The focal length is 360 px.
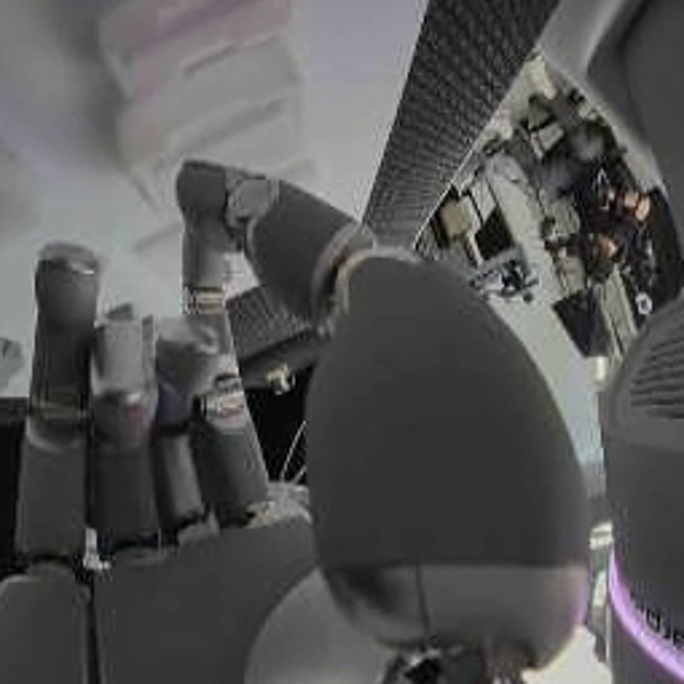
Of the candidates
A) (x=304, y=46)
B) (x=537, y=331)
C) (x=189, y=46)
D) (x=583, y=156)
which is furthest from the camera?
(x=537, y=331)

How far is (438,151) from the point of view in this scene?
273 millimetres

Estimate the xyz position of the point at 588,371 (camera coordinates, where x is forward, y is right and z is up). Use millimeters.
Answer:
(2935, 2263, -240)

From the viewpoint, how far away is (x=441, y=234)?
56.05 inches

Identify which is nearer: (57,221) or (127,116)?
(127,116)

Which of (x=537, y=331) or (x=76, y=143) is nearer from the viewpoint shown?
(x=76, y=143)

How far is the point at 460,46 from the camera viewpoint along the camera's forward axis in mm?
163

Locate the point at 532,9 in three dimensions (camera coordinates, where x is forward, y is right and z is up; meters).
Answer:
(0.155, 0.114, 0.144)

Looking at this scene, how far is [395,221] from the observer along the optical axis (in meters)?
0.378

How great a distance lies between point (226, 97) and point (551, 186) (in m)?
2.535

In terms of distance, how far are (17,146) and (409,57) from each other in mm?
167

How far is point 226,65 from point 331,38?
0.137 ft

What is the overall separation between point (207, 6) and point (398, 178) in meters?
0.221

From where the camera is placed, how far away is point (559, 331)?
2965 mm

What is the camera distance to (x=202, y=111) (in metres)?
0.118

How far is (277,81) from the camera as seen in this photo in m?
0.123

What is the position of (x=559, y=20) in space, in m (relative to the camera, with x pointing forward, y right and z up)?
(0.223, 0.187, 0.202)

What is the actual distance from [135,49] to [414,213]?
0.339 m

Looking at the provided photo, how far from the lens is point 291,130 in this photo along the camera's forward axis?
15.5cm

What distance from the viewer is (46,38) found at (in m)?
0.061

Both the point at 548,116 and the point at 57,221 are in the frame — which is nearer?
the point at 57,221

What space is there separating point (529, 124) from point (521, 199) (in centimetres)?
65.6

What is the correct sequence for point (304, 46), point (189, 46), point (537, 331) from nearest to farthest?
point (189, 46) → point (304, 46) → point (537, 331)
